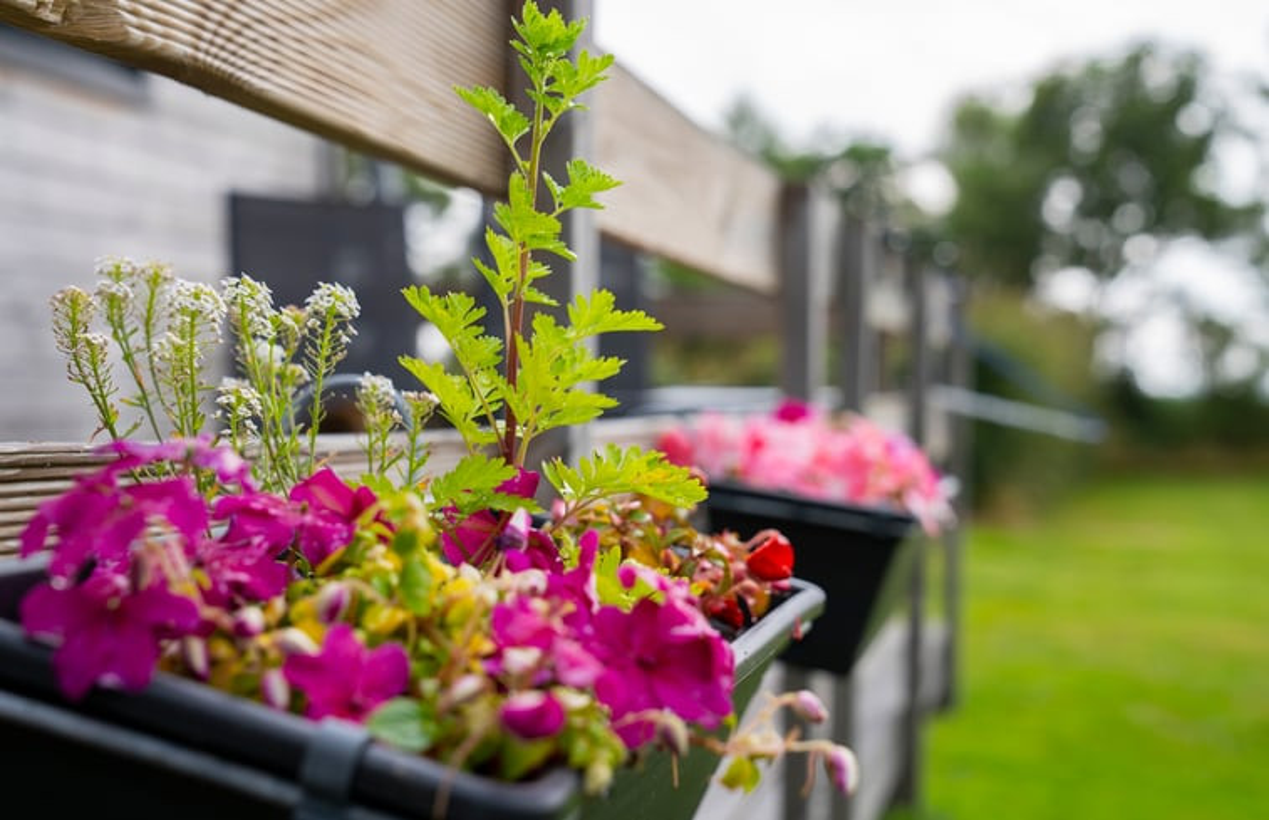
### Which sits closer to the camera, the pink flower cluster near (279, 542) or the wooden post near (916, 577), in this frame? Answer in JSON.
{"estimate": "pink flower cluster"}

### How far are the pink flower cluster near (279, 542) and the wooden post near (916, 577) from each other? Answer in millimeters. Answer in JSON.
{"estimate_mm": 2060}

